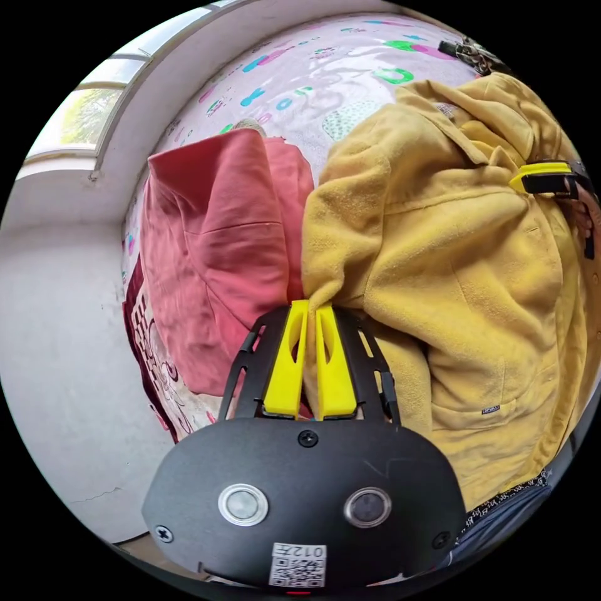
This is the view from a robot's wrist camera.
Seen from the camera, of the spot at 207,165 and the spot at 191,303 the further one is the spot at 191,303.
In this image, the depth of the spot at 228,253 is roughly one hundred thirty-five millimetres.
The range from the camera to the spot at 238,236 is one hundred thirty-one millimetres.
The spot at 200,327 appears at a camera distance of one hundred seventy-seven millimetres.
